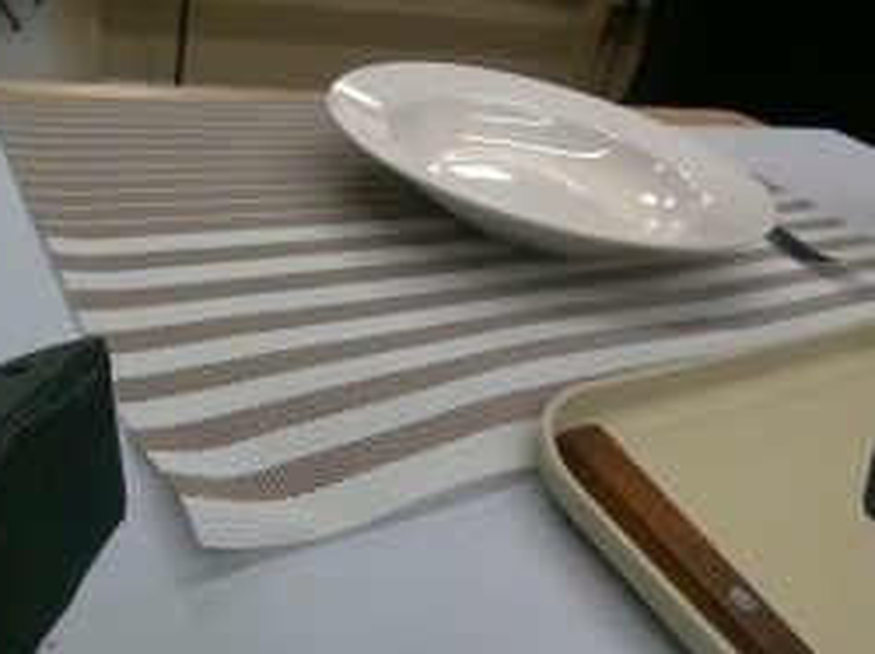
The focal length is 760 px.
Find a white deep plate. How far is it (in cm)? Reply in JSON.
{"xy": [540, 152], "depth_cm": 41.6}
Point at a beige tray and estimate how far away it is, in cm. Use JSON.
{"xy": [754, 442], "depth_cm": 24.0}
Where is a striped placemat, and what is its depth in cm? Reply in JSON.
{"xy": [337, 309], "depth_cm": 25.7}
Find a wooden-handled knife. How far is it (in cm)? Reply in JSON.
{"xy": [722, 599], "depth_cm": 16.9}
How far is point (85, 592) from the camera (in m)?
0.15
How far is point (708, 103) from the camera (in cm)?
152.4
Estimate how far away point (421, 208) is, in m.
0.34
